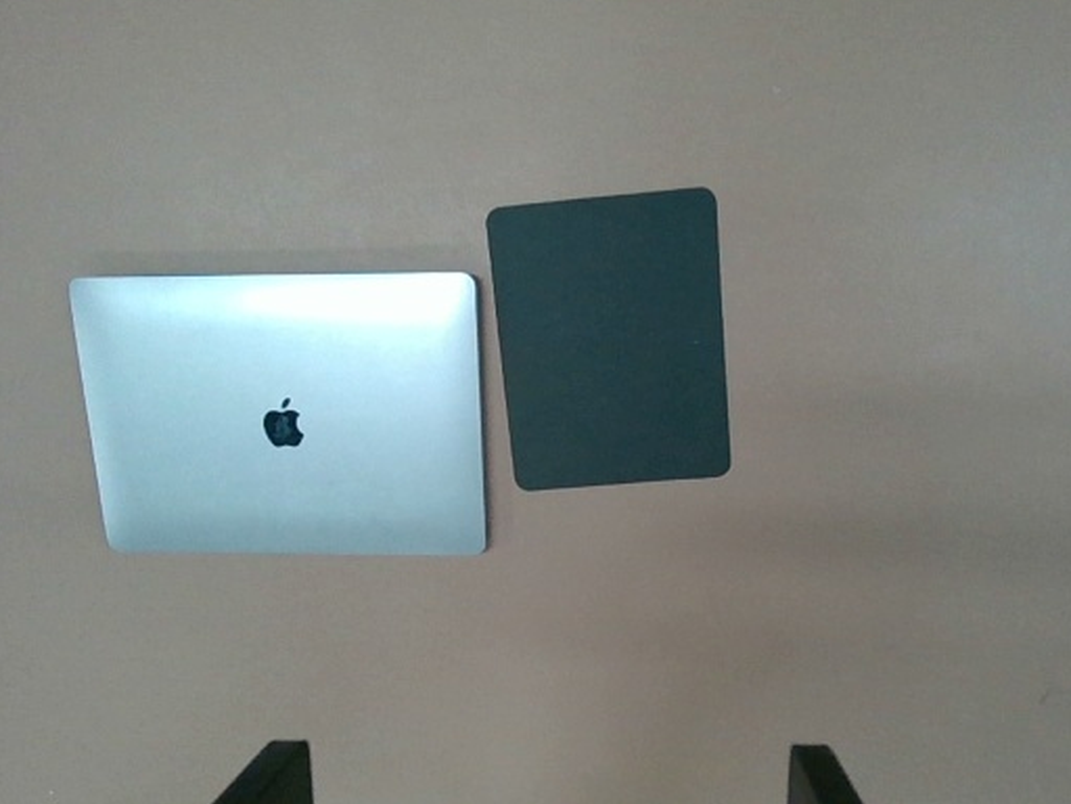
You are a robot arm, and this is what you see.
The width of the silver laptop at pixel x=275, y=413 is 0.209 m.
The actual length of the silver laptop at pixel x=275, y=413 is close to 0.304 m.
